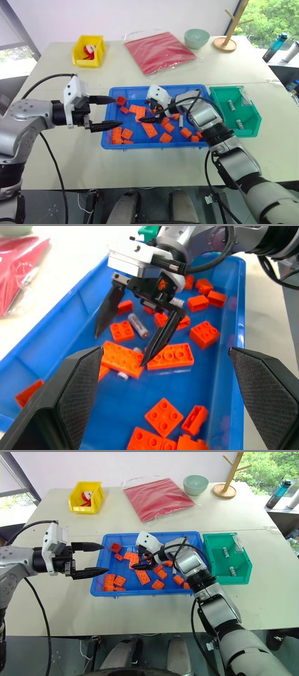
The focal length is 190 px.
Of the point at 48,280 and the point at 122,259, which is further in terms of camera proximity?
the point at 48,280

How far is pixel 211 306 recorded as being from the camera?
1.020 ft

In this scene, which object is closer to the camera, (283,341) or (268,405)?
(268,405)

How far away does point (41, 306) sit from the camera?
0.321 m

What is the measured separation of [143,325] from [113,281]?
2.97 inches

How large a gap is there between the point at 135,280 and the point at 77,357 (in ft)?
0.511

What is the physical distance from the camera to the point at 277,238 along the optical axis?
212 millimetres

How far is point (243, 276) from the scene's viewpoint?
0.927ft

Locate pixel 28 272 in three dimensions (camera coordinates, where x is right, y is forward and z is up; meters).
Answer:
(-0.234, 0.354, 0.132)

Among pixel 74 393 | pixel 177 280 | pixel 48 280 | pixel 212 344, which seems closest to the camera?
pixel 74 393

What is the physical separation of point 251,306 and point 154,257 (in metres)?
0.236

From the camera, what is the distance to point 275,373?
0.219 feet

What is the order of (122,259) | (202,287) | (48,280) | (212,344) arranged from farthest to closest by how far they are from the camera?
(48,280), (202,287), (212,344), (122,259)

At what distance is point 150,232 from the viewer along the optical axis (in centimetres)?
34.1

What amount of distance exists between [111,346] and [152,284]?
92 mm

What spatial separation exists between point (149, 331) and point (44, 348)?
0.459ft

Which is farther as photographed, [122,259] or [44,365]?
[44,365]

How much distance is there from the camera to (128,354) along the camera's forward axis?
0.226 metres

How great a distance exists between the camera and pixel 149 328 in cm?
28.2

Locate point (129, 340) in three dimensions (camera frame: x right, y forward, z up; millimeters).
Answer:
(-27, 266, -1)

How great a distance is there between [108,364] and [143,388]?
52 millimetres

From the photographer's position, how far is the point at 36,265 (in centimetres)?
40.4

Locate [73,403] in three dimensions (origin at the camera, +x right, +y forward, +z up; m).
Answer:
(-0.027, 0.065, -0.023)
